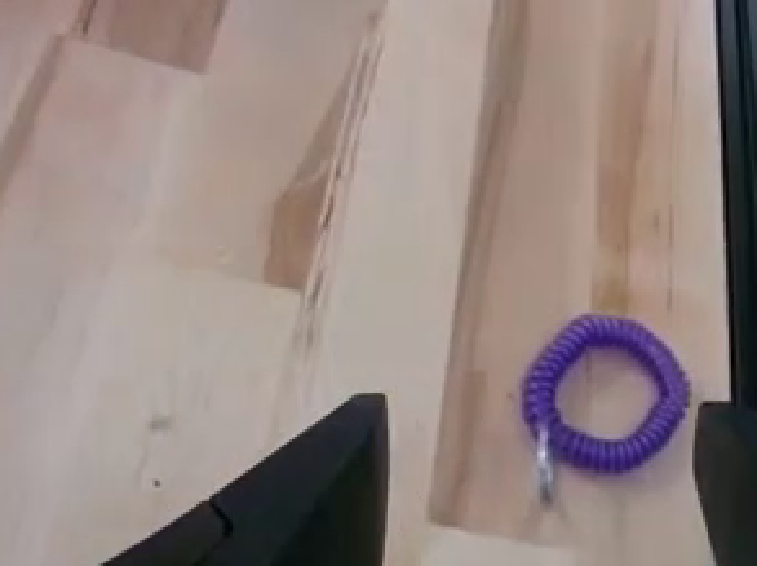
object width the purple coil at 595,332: 4.4cm
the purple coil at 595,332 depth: 25.3cm
